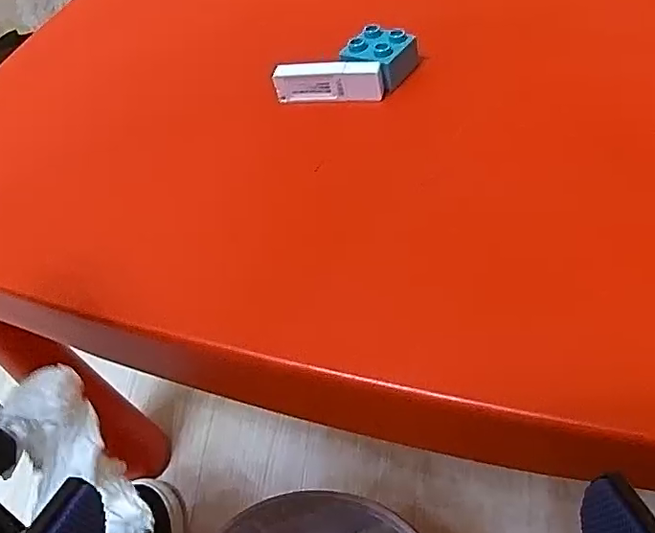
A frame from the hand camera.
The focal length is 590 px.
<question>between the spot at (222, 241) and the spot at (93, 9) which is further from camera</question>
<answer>spot at (93, 9)</answer>
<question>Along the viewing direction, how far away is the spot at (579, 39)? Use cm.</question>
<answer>30.9</answer>
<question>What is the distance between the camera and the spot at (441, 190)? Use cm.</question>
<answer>25.0</answer>
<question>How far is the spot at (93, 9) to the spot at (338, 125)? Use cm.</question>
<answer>34.3</answer>
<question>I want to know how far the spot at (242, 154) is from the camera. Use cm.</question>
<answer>29.1</answer>
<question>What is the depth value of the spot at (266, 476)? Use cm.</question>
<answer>67.0</answer>
